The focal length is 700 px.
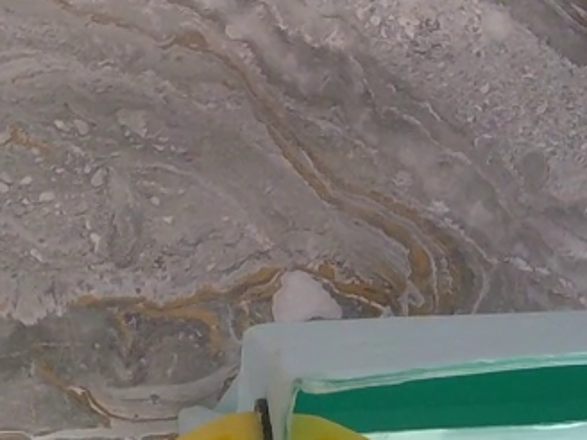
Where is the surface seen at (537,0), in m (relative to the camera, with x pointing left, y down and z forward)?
(-0.092, -0.083, 0.265)

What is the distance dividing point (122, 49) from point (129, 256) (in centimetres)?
6.7

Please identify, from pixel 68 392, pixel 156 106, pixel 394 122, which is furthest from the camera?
pixel 394 122

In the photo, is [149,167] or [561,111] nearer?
[149,167]

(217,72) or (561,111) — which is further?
(561,111)

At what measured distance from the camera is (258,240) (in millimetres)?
217

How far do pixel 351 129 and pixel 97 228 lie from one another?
0.088 metres

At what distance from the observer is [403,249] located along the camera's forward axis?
229 millimetres

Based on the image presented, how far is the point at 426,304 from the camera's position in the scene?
227 mm

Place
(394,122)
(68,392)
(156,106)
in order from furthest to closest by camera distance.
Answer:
(394,122)
(156,106)
(68,392)

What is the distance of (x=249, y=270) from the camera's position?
0.703 ft

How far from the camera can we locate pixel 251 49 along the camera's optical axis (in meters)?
0.231

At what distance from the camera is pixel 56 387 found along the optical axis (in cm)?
19.3

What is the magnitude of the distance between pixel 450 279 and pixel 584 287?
5.0 cm

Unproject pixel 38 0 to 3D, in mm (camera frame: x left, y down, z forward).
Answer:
(81, -69, 215)

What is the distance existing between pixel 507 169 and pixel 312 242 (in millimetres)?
76

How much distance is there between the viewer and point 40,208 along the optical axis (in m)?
0.202

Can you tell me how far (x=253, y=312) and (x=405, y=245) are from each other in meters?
0.055

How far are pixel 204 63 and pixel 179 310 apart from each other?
8.0 centimetres

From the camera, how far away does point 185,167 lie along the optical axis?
21.6 cm

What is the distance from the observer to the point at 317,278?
0.219 metres

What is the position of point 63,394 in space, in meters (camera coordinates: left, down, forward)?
(0.064, 0.048, 0.193)
